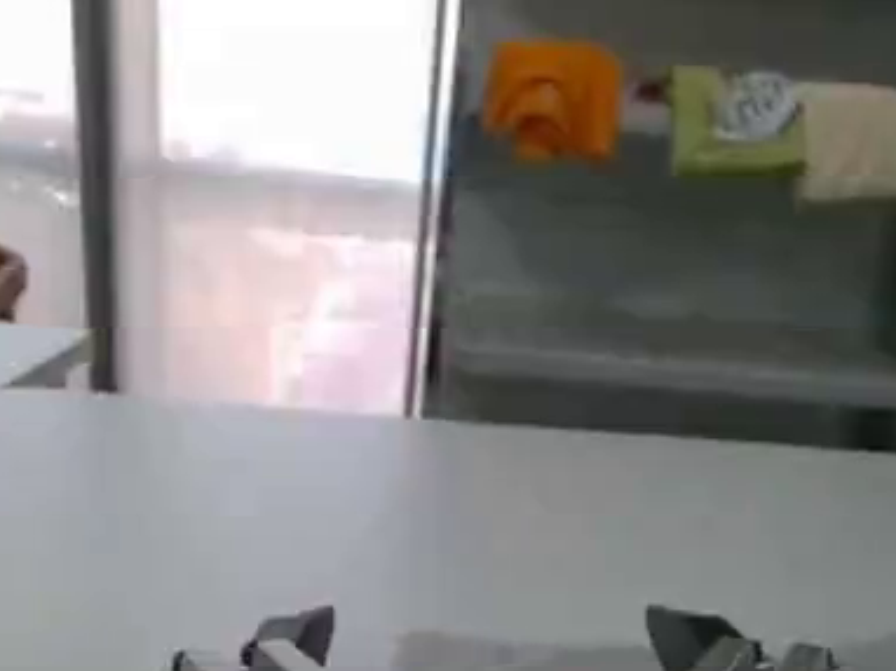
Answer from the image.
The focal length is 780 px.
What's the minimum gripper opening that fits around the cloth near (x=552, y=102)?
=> Approximately 18.4 centimeters
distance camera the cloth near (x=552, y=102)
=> Approximately 103.3 centimeters
